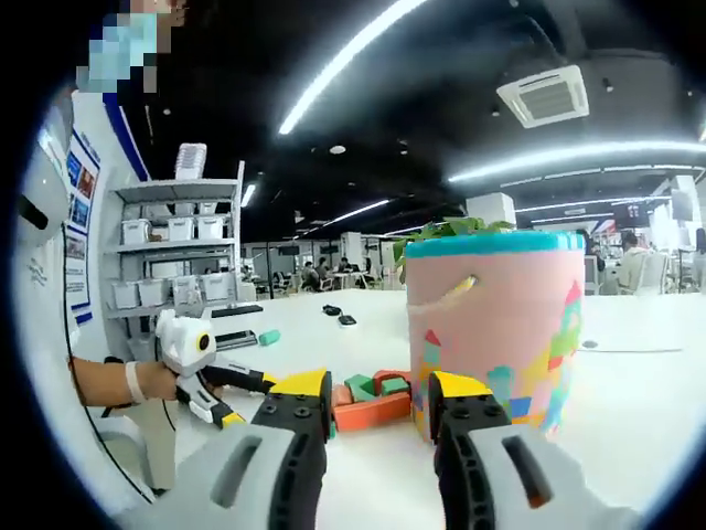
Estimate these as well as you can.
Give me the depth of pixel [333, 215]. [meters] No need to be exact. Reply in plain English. I'd estimate 5.6 m.
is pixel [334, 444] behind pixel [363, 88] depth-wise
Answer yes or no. no
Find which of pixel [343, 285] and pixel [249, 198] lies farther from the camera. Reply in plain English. It would be pixel [343, 285].
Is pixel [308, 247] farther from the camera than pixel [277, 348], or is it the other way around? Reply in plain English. That would be pixel [308, 247].
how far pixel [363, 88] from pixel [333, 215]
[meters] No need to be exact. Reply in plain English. Roughly 3.8 m in a straight line.
